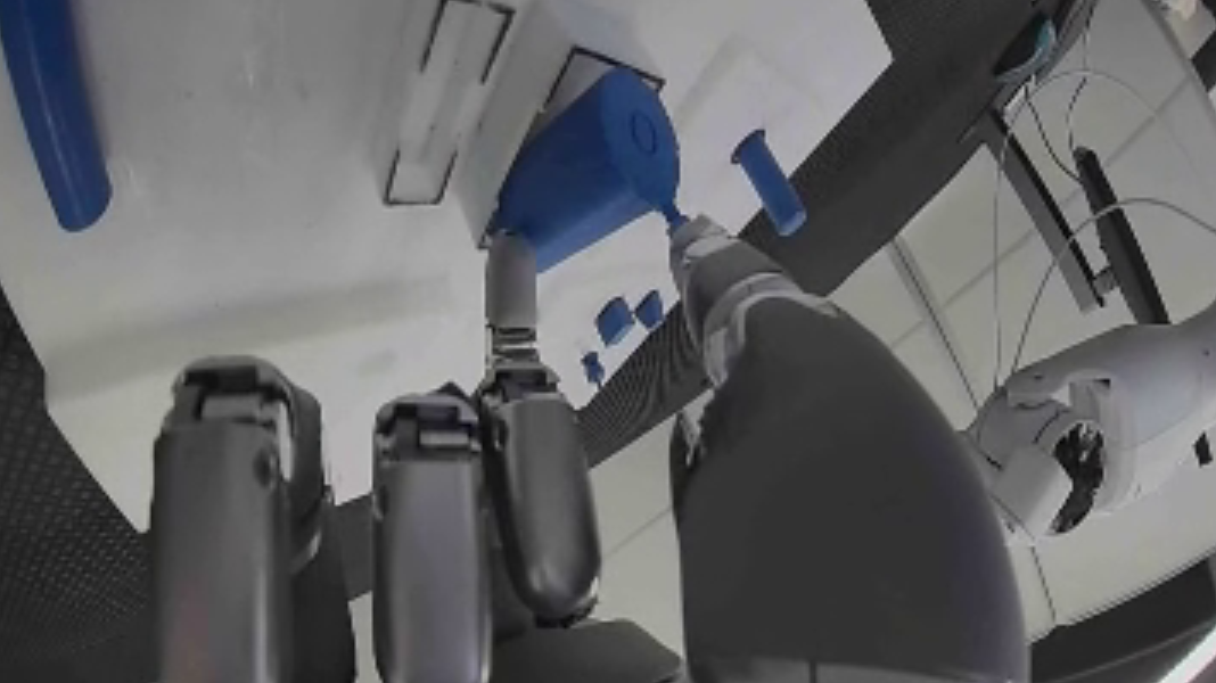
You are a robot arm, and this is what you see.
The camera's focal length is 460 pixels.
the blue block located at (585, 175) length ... 54 mm.
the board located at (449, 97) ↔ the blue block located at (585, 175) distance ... 40 mm.
